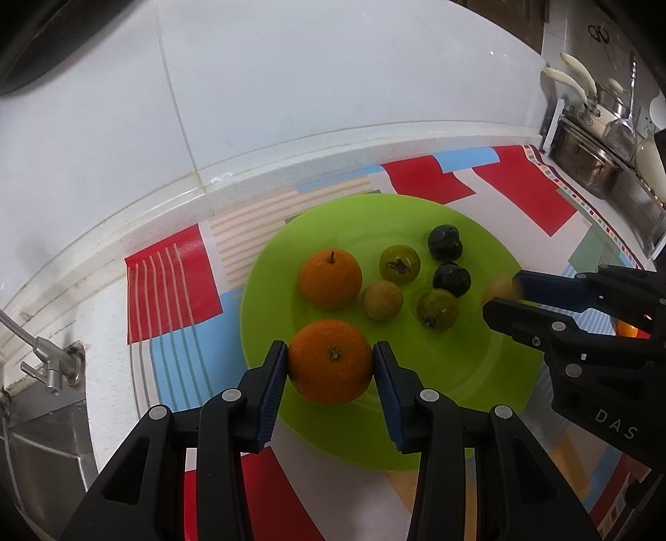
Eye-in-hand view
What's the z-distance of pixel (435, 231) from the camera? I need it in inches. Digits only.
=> 7.3
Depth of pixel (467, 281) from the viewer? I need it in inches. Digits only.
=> 6.3
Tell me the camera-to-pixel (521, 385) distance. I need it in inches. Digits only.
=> 4.7
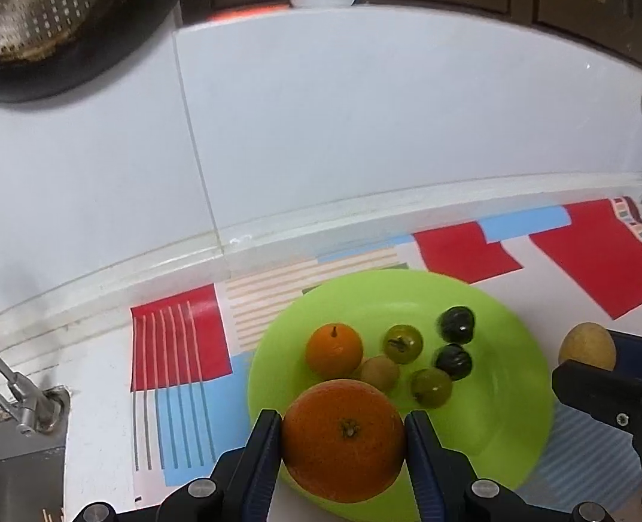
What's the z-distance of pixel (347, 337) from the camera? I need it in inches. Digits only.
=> 9.6
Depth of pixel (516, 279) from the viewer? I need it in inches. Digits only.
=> 13.1
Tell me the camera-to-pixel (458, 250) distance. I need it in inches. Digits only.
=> 14.4
